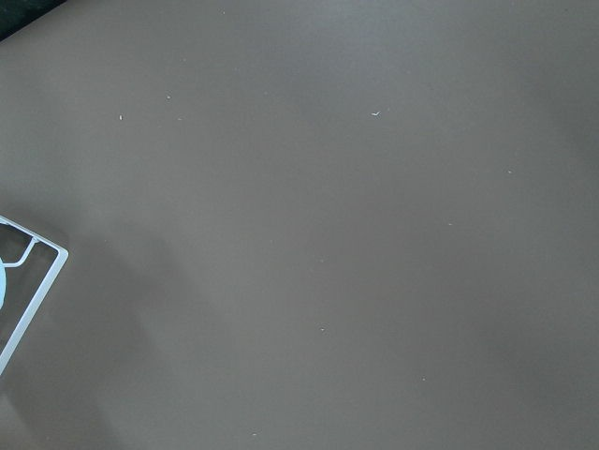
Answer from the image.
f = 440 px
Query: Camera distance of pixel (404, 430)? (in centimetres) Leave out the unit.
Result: 35.6
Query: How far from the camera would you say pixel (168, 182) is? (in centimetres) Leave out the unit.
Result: 38.2
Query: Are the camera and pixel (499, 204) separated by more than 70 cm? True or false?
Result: false
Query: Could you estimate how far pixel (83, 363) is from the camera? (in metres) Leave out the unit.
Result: 0.357
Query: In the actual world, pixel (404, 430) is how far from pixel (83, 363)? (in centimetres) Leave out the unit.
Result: 26.9
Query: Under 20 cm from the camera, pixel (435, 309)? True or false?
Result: false
